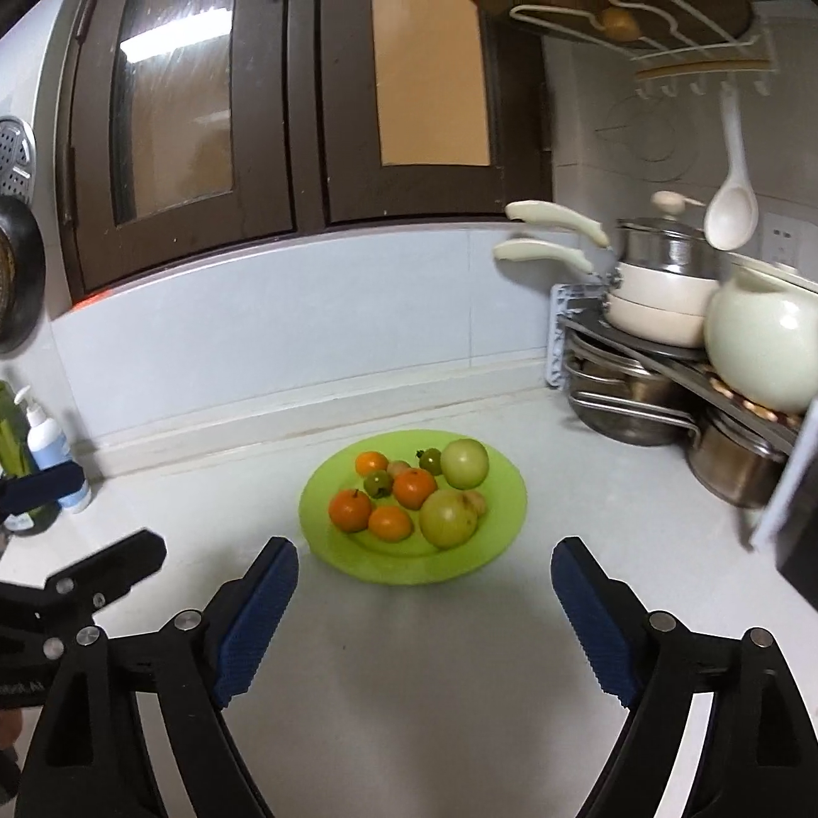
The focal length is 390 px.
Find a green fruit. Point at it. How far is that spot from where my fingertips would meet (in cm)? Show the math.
Where the fingertips would meet: at (428, 538), depth ≈ 12.9 cm
Green fruit: at (466, 458), depth ≈ 37.7 cm
Forward = object depth - fingertip depth = 37.7 - 12.9 = 24.8 cm
Right of the fingertips ≈ 4.0 cm
Down from the fingertips ≈ -1.0 cm
Straight-line distance = √(forward² + right² + down²) = √(24.8² + 4.0² + (-1.0)²) = 25.1 cm
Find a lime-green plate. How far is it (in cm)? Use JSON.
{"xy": [410, 560], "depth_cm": 30.9}
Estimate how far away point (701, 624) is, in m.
0.228
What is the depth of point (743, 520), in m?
0.314
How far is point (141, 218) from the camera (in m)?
0.362
